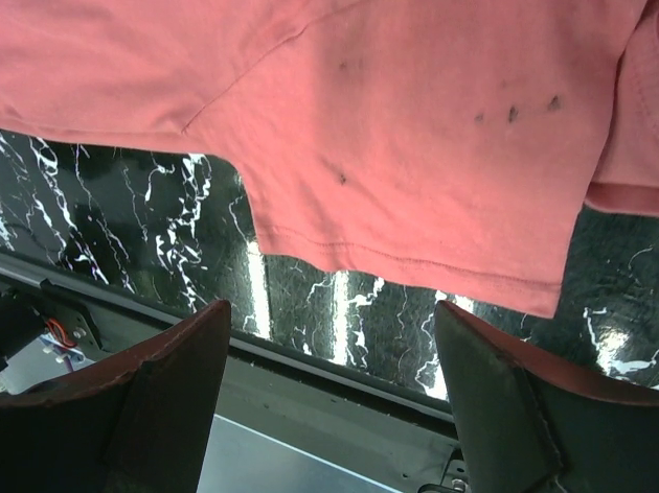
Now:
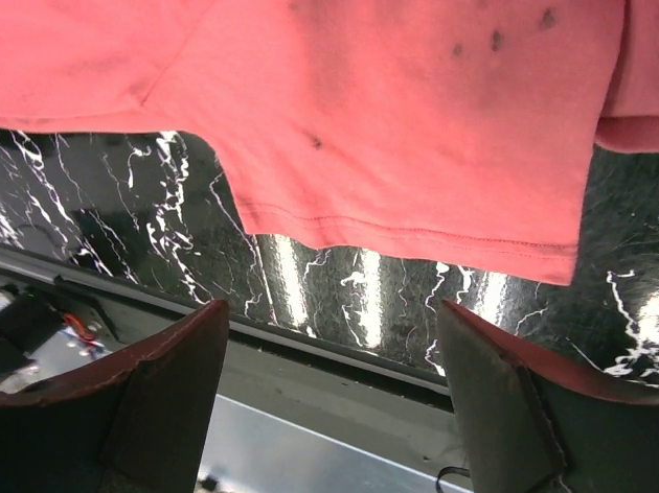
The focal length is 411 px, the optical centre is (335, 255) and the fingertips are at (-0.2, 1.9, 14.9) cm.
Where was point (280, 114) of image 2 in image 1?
[313, 151]
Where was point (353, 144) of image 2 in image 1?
[375, 183]
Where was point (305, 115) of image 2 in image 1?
[336, 155]
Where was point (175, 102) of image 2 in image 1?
[214, 131]
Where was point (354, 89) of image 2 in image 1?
[384, 138]
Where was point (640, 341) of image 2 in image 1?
[608, 370]
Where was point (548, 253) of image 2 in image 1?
[535, 288]
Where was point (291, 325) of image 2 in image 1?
[287, 341]
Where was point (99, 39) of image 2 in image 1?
[149, 68]
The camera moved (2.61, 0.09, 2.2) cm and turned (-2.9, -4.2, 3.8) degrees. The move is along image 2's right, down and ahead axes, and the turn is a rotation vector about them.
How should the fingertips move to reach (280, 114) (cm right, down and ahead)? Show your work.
Same point in image 1: (313, 151)
Lens distortion: small
Without the rotation = (313, 151) rotated by (2.9, 4.2, -3.8) degrees = (335, 129)
Disparity in x = 335 - 280 = 55 px
Pixels from centre = 335 - 335 = 0 px
Depth = (focal length * move right - pixels from centre * move ahead) / disparity = (411 * 2.61 - 0 * 2.2) / 55 = (1072.71 - 0) / 55 = 1072.71 / 55 = 19.5 cm
Right of the camera = (x - centre x) * depth / focal length = (280 - 335) * 19.5 / 411 = -2.6 cm
Down from the camera = (y - centre y) * depth / focal length = (114 - 255) * 19.5 / 411 = -6.7 cm
Offset = (right, down, depth) - fingertips = (-2.6, -6.7, 19.5) - (-0.2, 1.9, 14.9) = (-2.4, -8.6, 4.6) cm
Between the fingers? no
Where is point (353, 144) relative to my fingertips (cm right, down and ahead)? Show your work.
Same point in image 1: (375, 183)
Lens distortion: small
Without the rotation = (375, 183) rotated by (2.9, 4.2, -3.8) degrees = (401, 157)
Disparity in x = 401 - 353 = 48 px
Pixels from centre = 401 - 335 = 66 px
Depth = (focal length * move right - pixels from centre * move ahead) / disparity = (411 * 2.61 - 66 * 2.2) / 48 = (1072.71 - 145.2) / 48 = 927.51 / 48 = 19.3 cm
Right of the camera = (x - centre x) * depth / focal length = (353 - 335) * 19.3 / 411 = 0.8 cm
Down from the camera = (y - centre y) * depth / focal length = (144 - 255) * 19.3 / 411 = -5.2 cm
Offset = (right, down, depth) - fingertips = (0.8, -5.2, 19.3) - (-0.2, 1.9, 14.9) = (1.0, -7.1, 4.4) cm
Between the fingers? no
